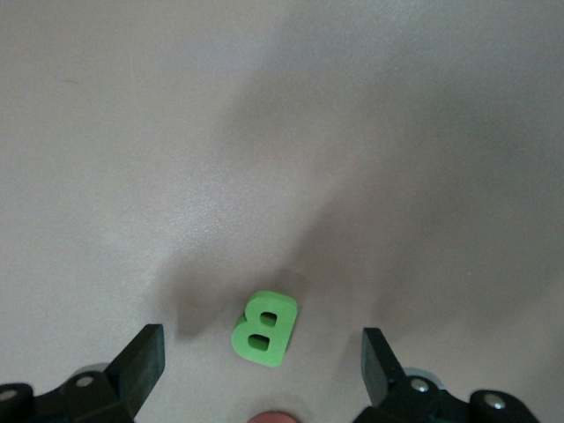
Query: need width of the green letter @ (263, 330)
[inches] Return JSON.
Result: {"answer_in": 0.9}
Query: what length is the green letter @ (263, 330)
[inches] Return JSON.
Result: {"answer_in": 1.3}
Query: Distance of the green letter @ (263, 330) from the lens? [inches] Return JSON.
Result: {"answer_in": 5.9}
